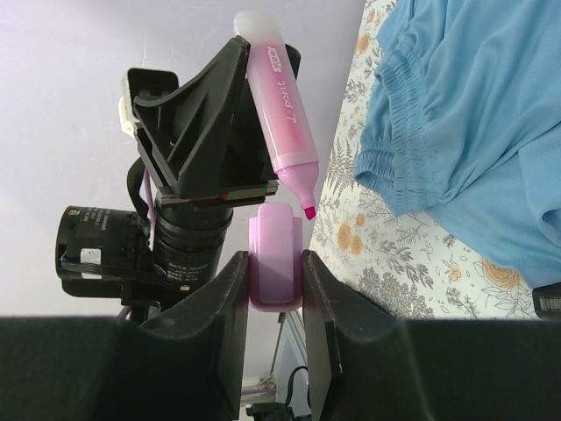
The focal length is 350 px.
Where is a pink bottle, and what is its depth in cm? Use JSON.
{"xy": [272, 79], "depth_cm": 15.8}
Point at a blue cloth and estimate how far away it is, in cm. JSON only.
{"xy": [460, 139], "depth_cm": 30.2}
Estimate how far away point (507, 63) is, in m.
0.265
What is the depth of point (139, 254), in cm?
26.3
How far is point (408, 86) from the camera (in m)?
0.369
